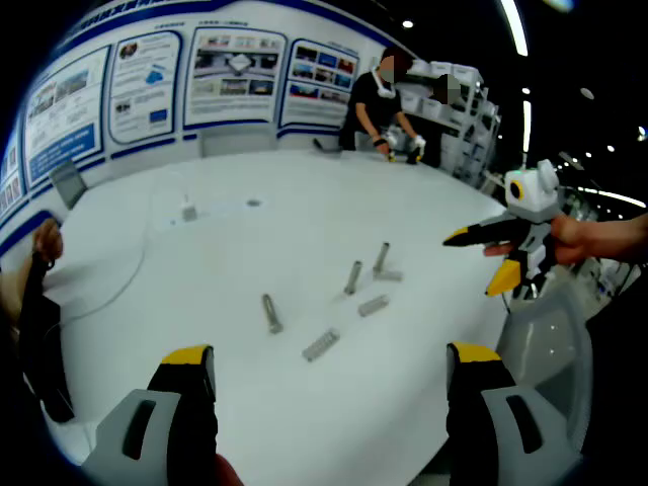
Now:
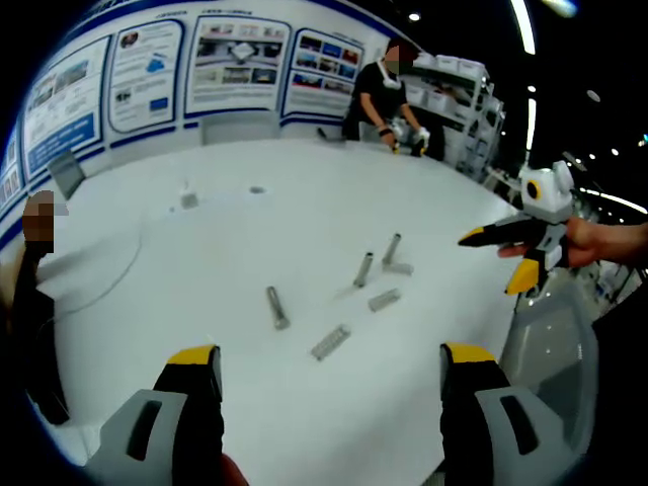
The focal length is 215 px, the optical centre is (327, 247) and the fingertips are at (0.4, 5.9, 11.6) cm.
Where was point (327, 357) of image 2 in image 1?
[318, 359]
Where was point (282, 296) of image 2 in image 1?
[276, 302]
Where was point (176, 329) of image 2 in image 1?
[175, 334]
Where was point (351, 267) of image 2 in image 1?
[343, 275]
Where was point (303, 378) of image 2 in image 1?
[296, 380]
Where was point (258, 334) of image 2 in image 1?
[254, 339]
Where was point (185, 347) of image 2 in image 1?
[179, 348]
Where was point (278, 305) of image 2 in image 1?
[273, 311]
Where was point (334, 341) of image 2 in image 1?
[324, 344]
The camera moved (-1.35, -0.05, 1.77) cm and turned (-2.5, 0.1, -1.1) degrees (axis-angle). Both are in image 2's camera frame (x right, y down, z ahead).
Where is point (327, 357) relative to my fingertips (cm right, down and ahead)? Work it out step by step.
In image 1: (318, 359)
Lens distortion: too large to triangulate
Estimated depth ≈ 21.4 cm
Right of the camera ≈ 0.0 cm
Down from the camera ≈ 12.1 cm
Offset = (right, down, depth) - fingertips = (0.0, 12.1, 21.4) - (0.4, 5.9, 11.6) = (-0.4, 6.2, 9.8) cm
If I closed now, would that point be between the fingertips? no
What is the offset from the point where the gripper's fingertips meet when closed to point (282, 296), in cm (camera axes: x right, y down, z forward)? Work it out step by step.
In image 1: (276, 302)
Lens distortion: small
Without the rotation = (276, 302) rotated by (2.5, -0.1, 1.1) degrees = (275, 291)
Shift in x = 275 - 282 = -7 px, too small to triangulate
Estimated depth ≈ 27.0 cm
Right of the camera ≈ -5.8 cm
Down from the camera ≈ 6.3 cm
Offset = (right, down, depth) - fingertips = (-5.8, 6.3, 27.0) - (0.4, 5.9, 11.6) = (-6.2, 0.4, 15.4) cm
If I closed now, would that point be between the fingertips? no
